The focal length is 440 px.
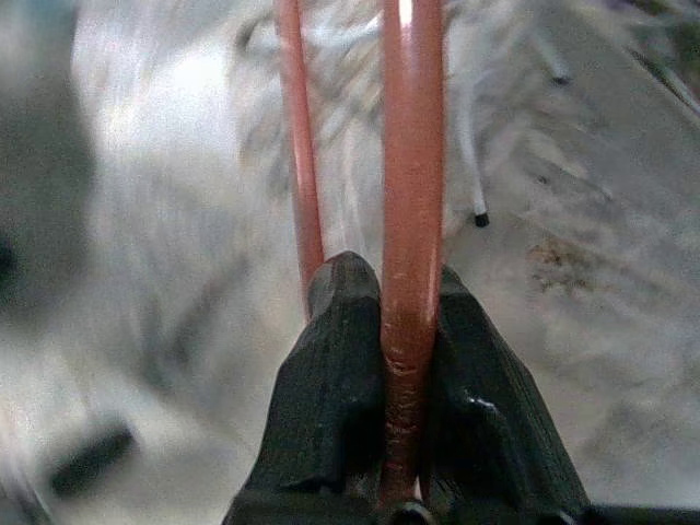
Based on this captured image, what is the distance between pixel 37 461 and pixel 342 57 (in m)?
0.854

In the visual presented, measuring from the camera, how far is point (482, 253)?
2.942ft

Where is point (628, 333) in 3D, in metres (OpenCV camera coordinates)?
(0.609, 0.161, 0.964)

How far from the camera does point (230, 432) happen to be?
26.80 inches

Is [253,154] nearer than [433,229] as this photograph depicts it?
No

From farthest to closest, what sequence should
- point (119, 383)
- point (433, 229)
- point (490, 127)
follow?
point (490, 127) > point (119, 383) > point (433, 229)

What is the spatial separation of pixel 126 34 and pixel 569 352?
1.041 meters

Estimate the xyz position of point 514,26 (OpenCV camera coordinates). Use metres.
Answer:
(0.408, -0.571, 1.087)

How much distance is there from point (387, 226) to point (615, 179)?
1.200 metres

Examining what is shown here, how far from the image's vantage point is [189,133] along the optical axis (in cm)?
77.7

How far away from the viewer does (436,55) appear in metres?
0.062

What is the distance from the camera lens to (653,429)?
0.928 meters

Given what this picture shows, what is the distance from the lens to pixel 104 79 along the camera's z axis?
76.3 centimetres

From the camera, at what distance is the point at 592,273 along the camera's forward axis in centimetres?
97.1

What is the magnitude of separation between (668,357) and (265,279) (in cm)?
90.2

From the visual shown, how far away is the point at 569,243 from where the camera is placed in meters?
0.972

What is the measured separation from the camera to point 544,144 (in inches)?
40.11

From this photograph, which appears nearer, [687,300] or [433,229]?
[433,229]

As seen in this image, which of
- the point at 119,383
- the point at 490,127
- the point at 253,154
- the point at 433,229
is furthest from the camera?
the point at 490,127

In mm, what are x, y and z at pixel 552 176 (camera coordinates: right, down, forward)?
(462, -186, 1002)

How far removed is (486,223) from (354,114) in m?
0.343

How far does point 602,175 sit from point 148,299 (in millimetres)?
1018

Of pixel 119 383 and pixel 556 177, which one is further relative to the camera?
pixel 556 177
